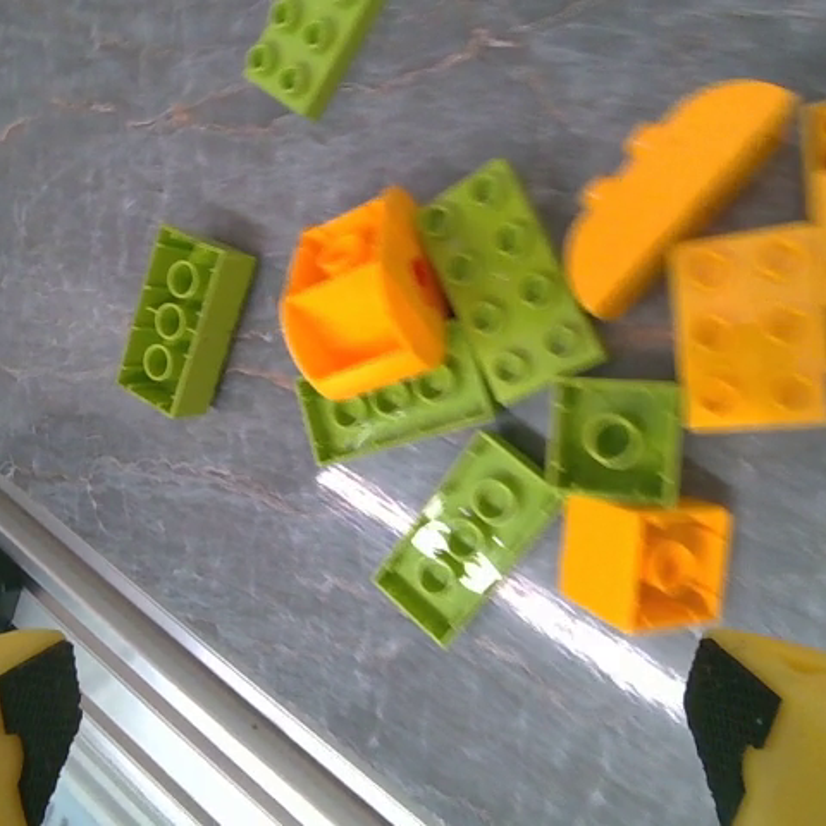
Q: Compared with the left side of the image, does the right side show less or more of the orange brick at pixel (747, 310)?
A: more
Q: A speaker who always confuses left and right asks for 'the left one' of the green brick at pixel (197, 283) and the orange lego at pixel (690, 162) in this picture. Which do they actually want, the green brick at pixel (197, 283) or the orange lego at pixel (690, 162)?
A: the orange lego
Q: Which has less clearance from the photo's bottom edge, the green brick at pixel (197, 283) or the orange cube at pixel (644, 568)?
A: the orange cube
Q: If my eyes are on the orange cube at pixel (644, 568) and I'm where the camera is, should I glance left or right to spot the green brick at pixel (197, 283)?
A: left
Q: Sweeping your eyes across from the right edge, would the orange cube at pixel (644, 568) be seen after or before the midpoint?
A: before
